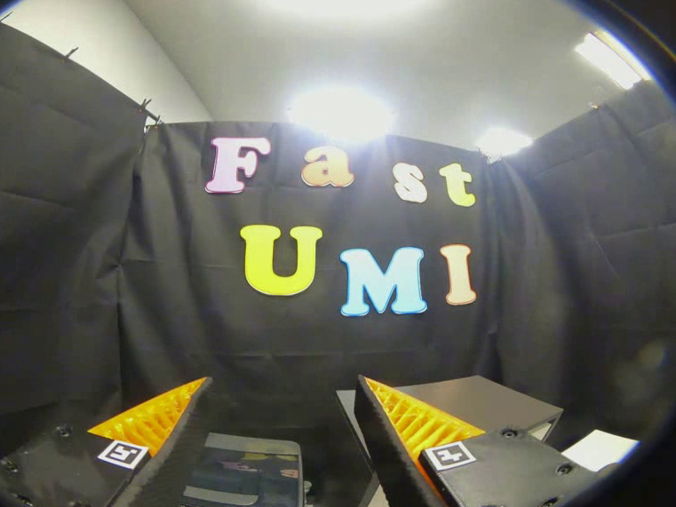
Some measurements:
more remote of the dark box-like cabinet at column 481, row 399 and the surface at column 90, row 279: the surface at column 90, row 279
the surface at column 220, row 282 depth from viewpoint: 41 inches
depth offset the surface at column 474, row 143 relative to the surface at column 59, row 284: 115 inches
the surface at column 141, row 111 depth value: 42 inches
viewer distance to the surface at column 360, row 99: 110 inches
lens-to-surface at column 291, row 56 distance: 82 inches
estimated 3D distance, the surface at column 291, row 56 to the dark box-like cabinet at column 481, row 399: 118 inches
